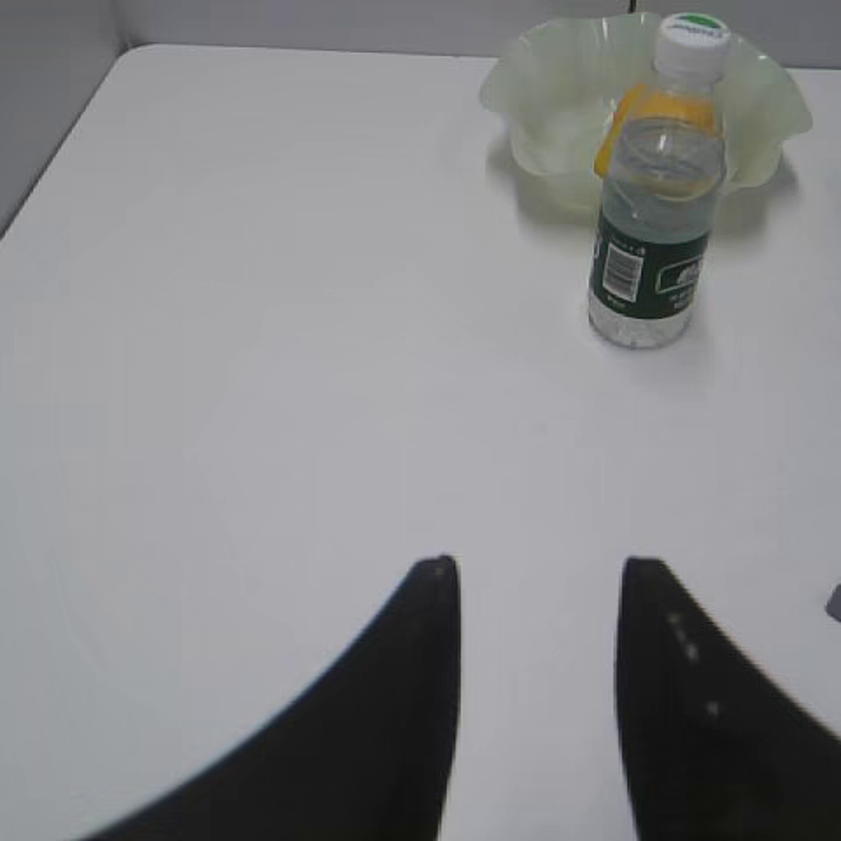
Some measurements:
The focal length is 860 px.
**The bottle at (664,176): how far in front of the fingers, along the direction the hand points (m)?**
0.310 m

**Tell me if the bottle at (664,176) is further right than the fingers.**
Yes

